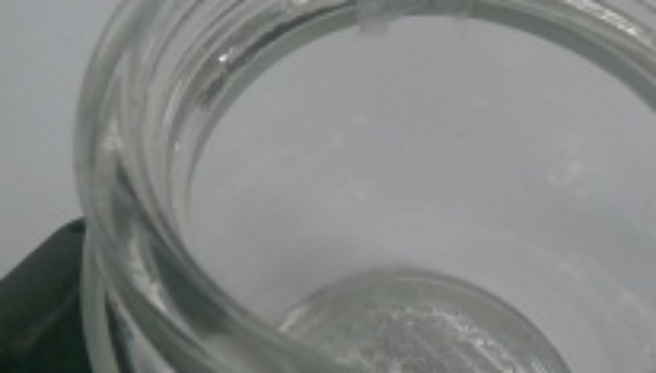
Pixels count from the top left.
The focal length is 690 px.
what depth is point (281, 256) at
Answer in inches. Roughly is fine. Say it as you would aloud.
=> Seven inches
Determine whether point (58, 339) is positioned farther from the camera than point (447, 215).
=> No
How far away from the viewer does point (46, 154) sit? Answer in inches. Roughly is fine. Say it as you would aloud.
=> Seven inches
Say which is nearer to the lens: point (329, 269) or point (27, 1).
=> Point (329, 269)
How far away from the viewer does point (297, 272) sit? Answer in inches. Roughly is fine. Say it as you would aloud.
=> Six inches
What's the as-the-crow-flies distance from point (46, 154) to point (329, 269)? Answer in inches. Roughly is fine. Say it as you would aloud.
=> Three inches
What distance is there between point (27, 1) and point (281, 256)? Answer in inches. Roughly is fine. Say it as you would aloud.
=> Five inches
